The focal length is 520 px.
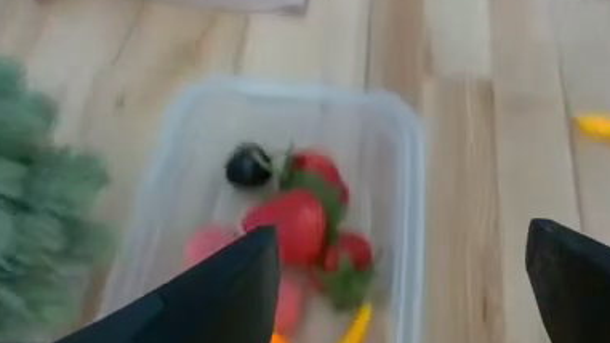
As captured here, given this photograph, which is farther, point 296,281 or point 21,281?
point 296,281

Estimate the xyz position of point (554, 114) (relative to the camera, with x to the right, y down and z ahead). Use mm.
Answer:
(152, -34, 301)

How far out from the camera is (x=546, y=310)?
94 millimetres

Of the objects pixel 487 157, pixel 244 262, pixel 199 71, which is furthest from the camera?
pixel 199 71

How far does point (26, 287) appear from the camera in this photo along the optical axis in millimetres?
186

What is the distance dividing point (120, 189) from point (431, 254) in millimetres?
170

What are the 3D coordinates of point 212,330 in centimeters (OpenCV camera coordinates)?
(-1.2, 2.1, 7.1)

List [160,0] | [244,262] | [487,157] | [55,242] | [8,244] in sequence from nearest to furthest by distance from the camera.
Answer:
[244,262]
[8,244]
[55,242]
[487,157]
[160,0]

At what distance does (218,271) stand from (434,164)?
22.6 cm

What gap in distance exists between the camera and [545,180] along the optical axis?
0.928 ft

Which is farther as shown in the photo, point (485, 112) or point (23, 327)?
point (485, 112)

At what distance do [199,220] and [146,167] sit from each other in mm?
45

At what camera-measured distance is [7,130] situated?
188 mm

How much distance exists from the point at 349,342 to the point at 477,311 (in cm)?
6.8

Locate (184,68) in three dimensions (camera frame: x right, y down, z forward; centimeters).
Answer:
(-7.3, -6.4, 32.5)

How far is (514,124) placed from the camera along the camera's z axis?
29.9cm

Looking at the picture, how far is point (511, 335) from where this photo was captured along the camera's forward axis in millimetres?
249

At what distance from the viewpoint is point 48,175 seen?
19.1 cm

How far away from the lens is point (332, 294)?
0.242m

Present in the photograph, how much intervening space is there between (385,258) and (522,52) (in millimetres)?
166

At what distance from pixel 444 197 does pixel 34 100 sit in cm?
19.9

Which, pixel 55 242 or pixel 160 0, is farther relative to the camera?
pixel 160 0

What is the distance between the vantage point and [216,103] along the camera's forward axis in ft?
1.028
